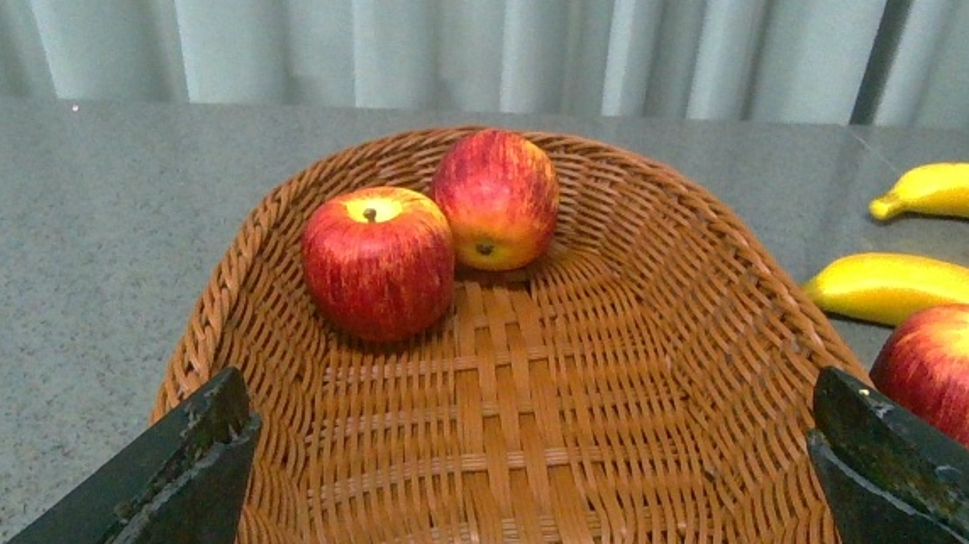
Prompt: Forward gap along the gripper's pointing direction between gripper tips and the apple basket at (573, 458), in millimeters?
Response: Still 107mm.

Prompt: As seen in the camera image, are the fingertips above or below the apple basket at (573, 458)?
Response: In the camera image, the fingertips are above the apple basket at (573, 458).

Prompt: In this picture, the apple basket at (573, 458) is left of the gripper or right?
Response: Hmm, right.

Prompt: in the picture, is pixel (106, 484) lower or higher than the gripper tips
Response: In the picture, pixel (106, 484) appears lower than the gripper tips.

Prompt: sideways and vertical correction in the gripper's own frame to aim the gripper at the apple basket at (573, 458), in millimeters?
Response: Shift 36mm right and 138mm down.

